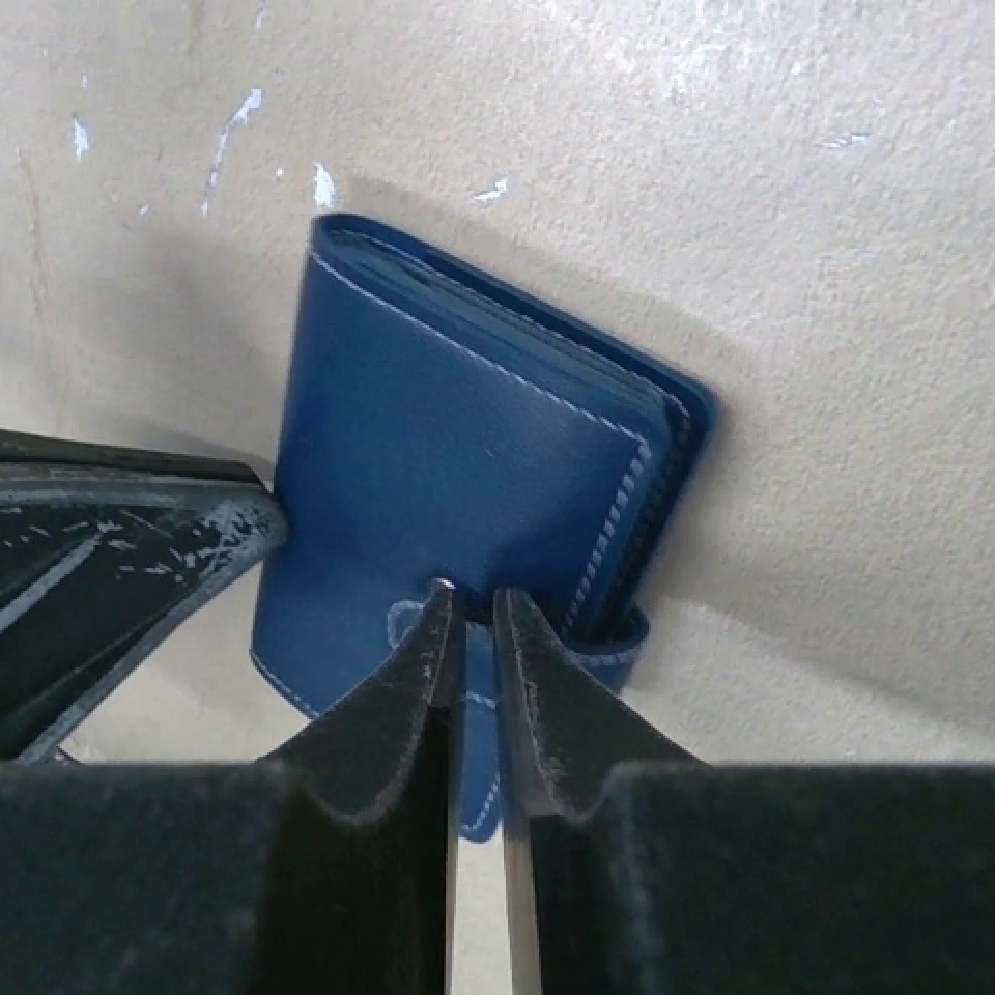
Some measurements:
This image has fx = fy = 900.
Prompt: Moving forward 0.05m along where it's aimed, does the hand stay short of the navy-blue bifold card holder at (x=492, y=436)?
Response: No

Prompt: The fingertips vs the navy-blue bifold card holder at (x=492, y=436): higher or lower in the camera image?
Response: Lower

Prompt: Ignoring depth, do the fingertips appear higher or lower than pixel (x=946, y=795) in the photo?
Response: Higher

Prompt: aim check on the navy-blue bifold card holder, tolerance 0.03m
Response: Yes

